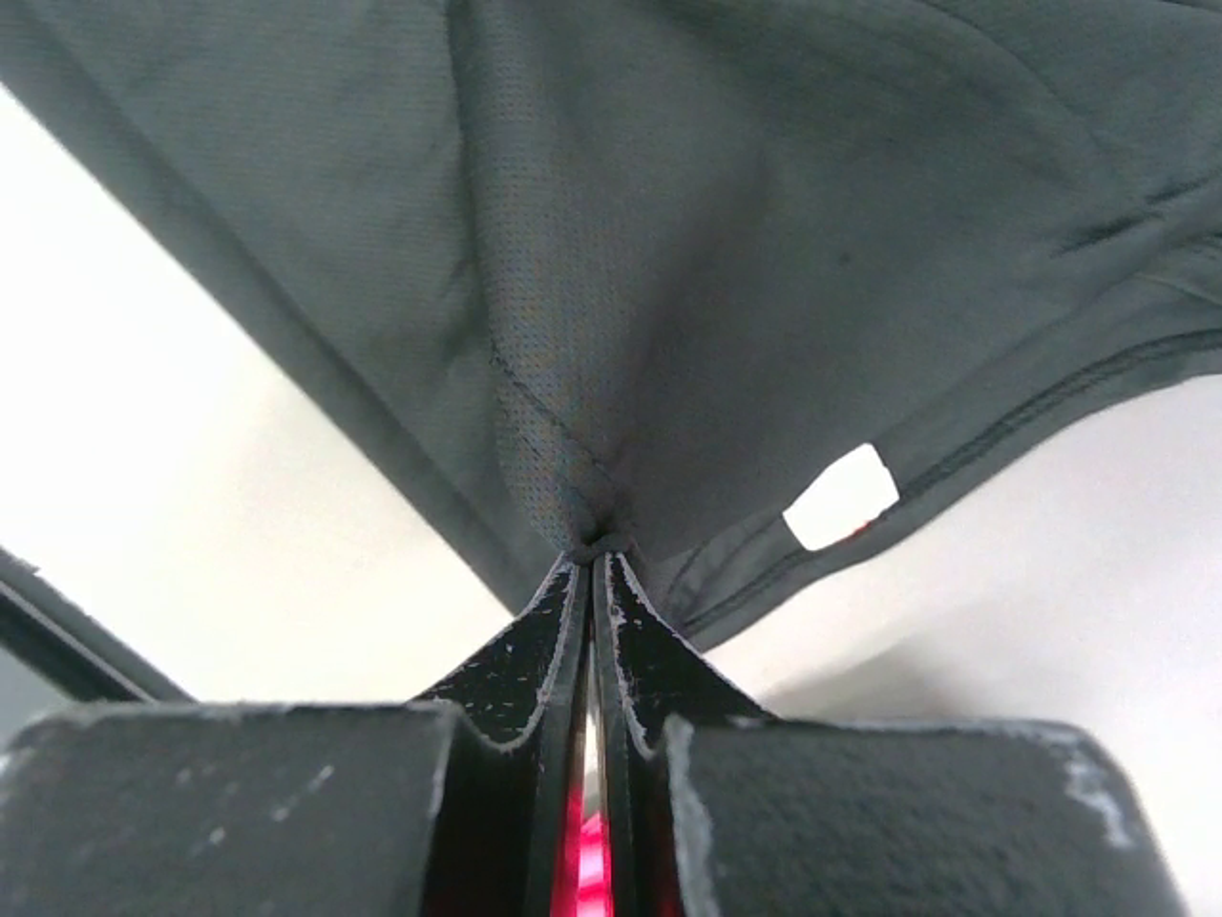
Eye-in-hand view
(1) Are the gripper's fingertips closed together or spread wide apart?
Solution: The gripper's fingertips are closed together.
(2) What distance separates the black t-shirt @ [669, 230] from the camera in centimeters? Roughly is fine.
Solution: Roughly 18 cm.
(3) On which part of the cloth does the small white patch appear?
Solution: Near its lower-right stitched edge
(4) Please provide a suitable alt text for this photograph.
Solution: A robotic gripper pinches a piece of dark grey fabric above a white surface.
